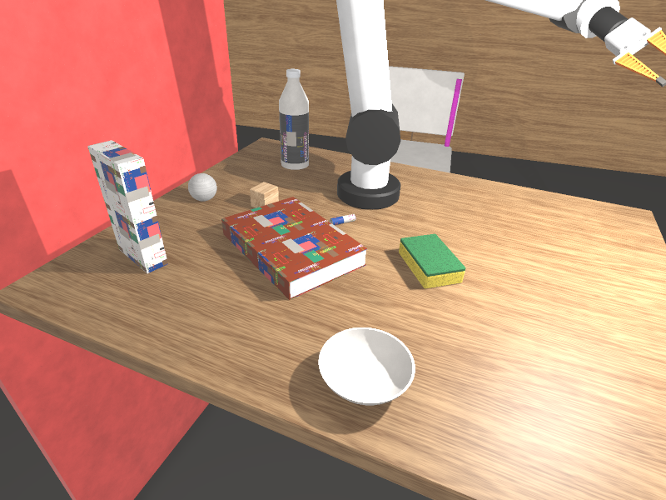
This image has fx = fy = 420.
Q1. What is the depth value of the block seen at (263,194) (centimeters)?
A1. I'd say 82.8 centimetres.

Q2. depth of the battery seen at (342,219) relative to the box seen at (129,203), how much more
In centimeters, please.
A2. About 20.9 centimetres further away.

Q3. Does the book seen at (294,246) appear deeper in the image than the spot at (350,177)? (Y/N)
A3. N

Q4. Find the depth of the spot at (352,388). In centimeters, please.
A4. It's roughly 49.9 centimetres from the lens.

